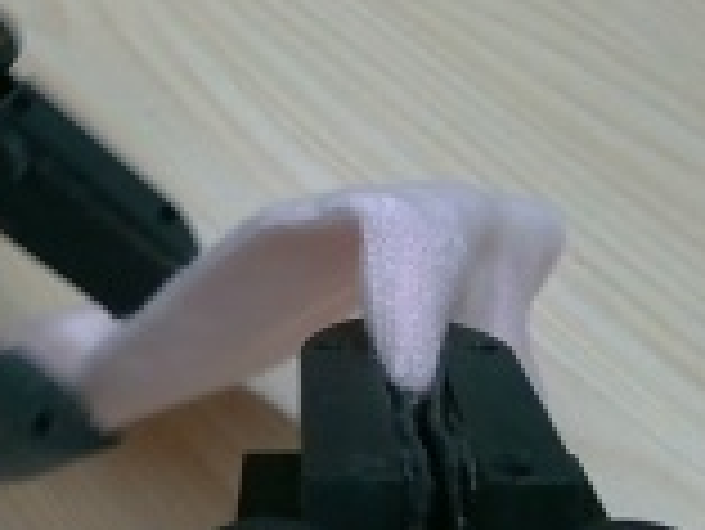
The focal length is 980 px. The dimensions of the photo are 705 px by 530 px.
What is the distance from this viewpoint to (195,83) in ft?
0.941

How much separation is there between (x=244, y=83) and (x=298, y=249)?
0.177m

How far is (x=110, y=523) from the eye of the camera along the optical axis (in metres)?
0.205

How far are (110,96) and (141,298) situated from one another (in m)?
0.135

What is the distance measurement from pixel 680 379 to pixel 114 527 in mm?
139

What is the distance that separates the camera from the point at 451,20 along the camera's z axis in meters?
0.313

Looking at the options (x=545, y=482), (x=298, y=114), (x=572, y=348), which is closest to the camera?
(x=545, y=482)

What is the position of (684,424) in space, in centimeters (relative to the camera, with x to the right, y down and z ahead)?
(7.9, 3.8, 23.3)

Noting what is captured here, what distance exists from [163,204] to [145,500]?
3.19 inches

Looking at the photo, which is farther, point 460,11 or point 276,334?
point 460,11

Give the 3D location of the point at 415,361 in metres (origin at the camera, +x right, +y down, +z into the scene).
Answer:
(0.006, 0.010, 0.097)

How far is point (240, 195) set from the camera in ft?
0.862

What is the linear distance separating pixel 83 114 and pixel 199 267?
0.147 m

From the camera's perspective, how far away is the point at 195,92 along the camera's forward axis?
0.933ft

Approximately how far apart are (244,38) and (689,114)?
134mm

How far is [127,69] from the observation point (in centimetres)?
28.8

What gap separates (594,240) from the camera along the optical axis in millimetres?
265

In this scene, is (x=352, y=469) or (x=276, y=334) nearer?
(x=352, y=469)

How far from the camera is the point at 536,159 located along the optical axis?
280 millimetres

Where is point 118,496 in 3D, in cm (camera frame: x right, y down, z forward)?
(-5.1, 5.1, 20.9)

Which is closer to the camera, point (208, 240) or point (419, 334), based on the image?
point (419, 334)

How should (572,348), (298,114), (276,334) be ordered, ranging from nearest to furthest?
(276,334) < (572,348) < (298,114)

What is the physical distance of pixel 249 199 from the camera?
262 mm
